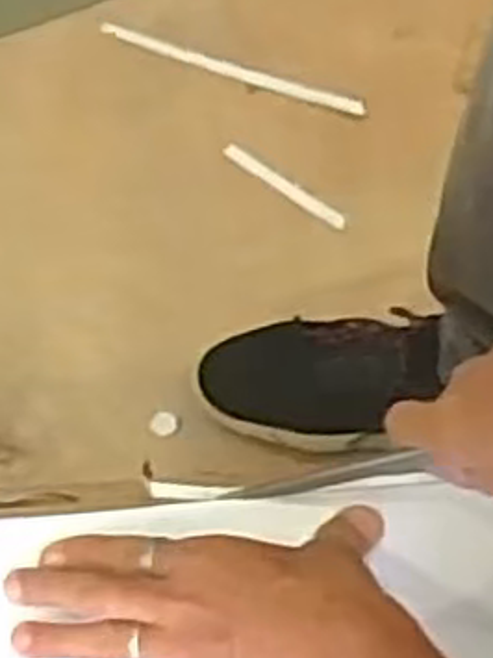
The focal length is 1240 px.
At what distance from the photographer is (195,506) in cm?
58.4

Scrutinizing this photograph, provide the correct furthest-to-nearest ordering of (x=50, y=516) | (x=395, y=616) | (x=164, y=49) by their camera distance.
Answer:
(x=164, y=49), (x=50, y=516), (x=395, y=616)

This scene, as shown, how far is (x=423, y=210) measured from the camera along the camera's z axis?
1020 mm

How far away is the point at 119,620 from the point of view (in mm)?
537

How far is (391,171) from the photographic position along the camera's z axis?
3.393 feet

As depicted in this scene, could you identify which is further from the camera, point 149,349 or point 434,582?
point 149,349

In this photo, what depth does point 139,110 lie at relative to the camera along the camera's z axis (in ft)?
3.413

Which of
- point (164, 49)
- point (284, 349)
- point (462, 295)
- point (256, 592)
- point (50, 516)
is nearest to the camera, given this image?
point (256, 592)

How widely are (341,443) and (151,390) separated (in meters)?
0.155

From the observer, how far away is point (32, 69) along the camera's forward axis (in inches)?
40.92

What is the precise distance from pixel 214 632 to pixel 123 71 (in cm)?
65.0

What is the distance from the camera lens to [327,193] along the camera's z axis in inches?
40.50

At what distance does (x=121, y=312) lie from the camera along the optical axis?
988 millimetres

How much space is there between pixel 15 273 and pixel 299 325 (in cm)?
23.2

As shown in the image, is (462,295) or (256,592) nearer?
(256,592)

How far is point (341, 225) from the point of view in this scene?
40.14 inches

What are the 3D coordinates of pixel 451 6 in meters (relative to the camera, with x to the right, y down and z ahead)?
(0.175, -0.278, 1.097)

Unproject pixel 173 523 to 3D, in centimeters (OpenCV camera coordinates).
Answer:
(-3.4, 9.1, 57.7)

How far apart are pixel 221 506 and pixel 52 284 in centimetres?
44.4

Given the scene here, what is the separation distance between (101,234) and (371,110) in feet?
0.822

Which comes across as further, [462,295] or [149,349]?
[149,349]

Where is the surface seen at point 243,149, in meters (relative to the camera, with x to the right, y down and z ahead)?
(-0.003, -0.150, 1.040)

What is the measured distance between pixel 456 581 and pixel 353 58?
1.968 feet
